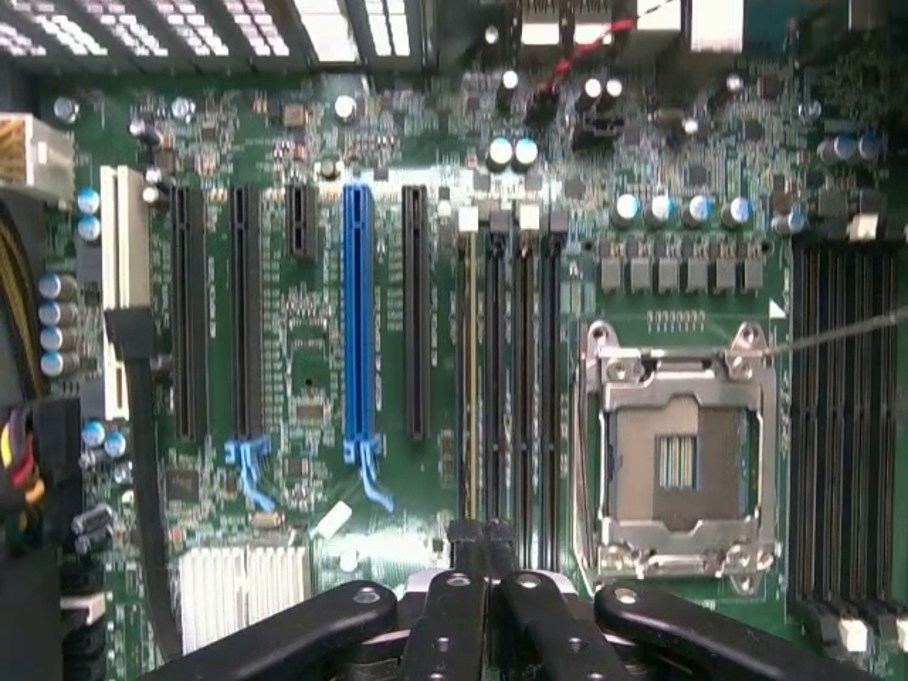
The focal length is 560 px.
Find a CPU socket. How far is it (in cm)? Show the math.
Pixel: (688, 433)
Endpoints: (680, 349), (685, 576)
Size in the image = √((685 − 680)² + (576 − 349)²) = 227 px
Real size ≈ 8.4 cm
Depth = focal length × real size ÷ size in the image = 560 × 8.4 ÷ 227 = 20.7 cm
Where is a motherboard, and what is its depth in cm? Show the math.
Pixel: (497, 291)
Endpoints: (42, 361), (894, 358)
Size in the image = √((894 − 42)² + (361 − 358)²) = 852 px
Real size ≈ 31.2 cm
Depth = focal length × real size ÷ size in the image = 560 × 31.2 ÷ 852 = 20.5 cm
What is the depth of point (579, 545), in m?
0.21
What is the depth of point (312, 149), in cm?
20.3
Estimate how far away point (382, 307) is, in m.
0.20
